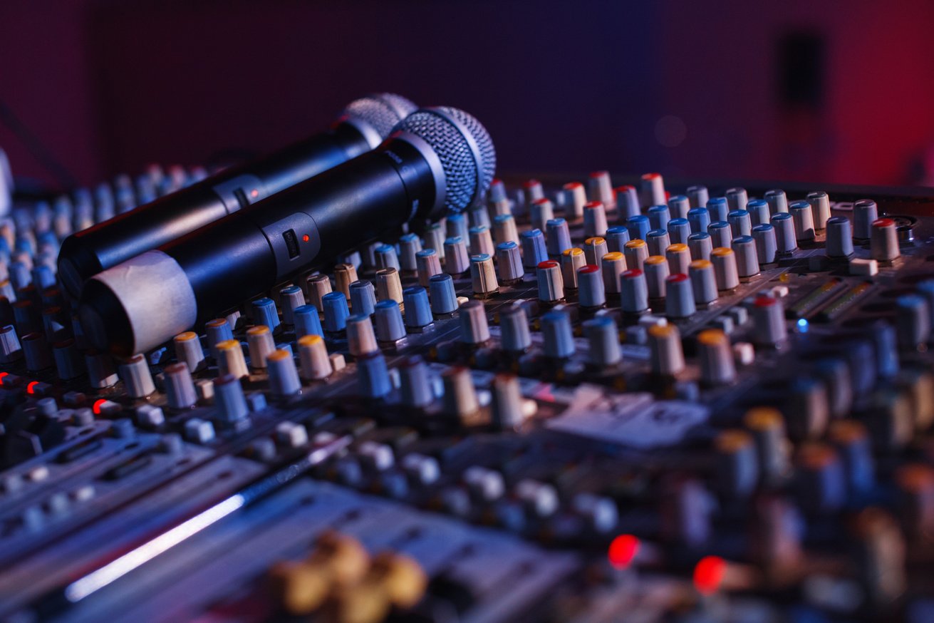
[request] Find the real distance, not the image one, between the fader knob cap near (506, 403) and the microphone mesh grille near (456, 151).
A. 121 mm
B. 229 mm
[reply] B
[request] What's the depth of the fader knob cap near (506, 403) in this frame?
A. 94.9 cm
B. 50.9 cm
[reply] B
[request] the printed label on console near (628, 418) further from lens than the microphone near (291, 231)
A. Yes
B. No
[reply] B
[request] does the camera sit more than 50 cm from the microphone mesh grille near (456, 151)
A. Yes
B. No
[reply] A
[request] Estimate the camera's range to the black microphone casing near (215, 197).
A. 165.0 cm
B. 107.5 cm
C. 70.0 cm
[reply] C
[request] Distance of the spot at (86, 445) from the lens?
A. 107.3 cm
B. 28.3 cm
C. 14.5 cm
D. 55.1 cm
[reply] D
